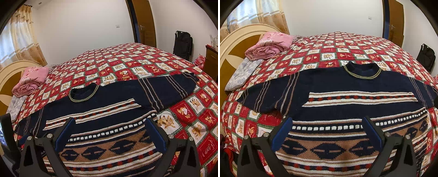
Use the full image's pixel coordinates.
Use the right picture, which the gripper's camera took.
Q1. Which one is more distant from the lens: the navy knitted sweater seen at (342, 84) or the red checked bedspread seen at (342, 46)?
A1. The red checked bedspread

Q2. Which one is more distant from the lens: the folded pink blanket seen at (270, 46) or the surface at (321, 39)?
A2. The surface at (321, 39)

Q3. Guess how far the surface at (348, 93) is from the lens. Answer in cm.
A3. Approx. 23.6 centimeters

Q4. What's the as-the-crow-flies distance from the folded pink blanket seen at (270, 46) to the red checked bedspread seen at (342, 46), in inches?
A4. Approx. 26.1 inches

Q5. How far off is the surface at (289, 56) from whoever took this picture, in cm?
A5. Approx. 51.8 centimeters

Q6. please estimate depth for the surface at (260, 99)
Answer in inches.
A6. Approx. 9.9 inches

